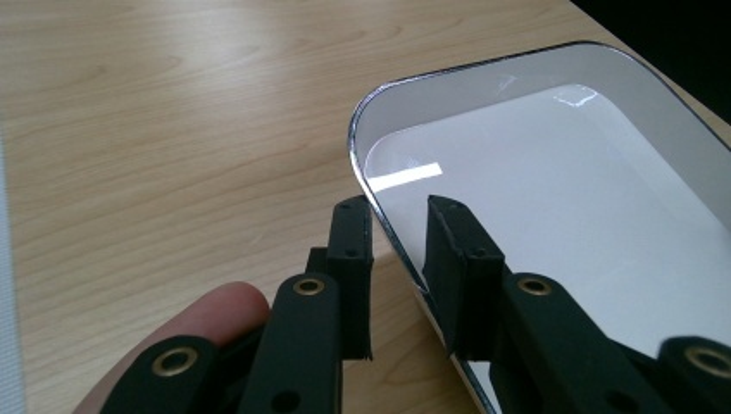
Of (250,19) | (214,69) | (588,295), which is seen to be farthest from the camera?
(250,19)

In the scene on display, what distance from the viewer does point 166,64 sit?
0.758 feet

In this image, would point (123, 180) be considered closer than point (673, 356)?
No

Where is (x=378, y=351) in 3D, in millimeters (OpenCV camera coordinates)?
(5, 61, 159)

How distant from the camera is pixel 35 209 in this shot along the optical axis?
0.166 metres

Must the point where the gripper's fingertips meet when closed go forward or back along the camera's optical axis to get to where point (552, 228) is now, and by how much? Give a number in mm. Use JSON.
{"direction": "forward", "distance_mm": 26}

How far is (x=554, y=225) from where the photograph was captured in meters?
0.141

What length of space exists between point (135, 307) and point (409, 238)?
11.7 cm

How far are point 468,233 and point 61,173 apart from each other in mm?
196

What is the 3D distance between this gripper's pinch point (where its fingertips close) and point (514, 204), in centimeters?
5.6

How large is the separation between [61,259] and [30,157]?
0.204 feet

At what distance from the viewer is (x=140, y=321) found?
0.487 feet

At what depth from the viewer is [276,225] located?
183mm

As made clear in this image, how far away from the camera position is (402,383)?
15.3 centimetres

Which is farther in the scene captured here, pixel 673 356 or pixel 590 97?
pixel 590 97

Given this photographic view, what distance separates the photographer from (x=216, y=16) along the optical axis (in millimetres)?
267

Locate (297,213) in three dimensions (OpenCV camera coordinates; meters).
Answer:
(-0.034, 0.003, 0.189)

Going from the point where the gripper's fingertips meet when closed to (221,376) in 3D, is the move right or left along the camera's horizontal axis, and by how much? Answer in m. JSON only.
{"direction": "left", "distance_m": 0.033}

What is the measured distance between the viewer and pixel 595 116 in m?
0.171

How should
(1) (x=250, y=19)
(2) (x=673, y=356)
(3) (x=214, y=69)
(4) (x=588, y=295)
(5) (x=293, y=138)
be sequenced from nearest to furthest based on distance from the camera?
(2) (x=673, y=356), (4) (x=588, y=295), (5) (x=293, y=138), (3) (x=214, y=69), (1) (x=250, y=19)

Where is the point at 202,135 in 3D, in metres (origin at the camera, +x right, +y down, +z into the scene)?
(-0.090, -0.040, 0.206)

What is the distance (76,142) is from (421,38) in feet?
0.791

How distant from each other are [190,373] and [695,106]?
0.410 metres

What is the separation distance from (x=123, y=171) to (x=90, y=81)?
7.2 centimetres

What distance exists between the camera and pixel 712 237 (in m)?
0.140

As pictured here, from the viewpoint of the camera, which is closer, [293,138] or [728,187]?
[728,187]

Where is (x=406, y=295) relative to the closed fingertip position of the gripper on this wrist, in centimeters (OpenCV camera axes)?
(0.9, 3.4, 6.0)
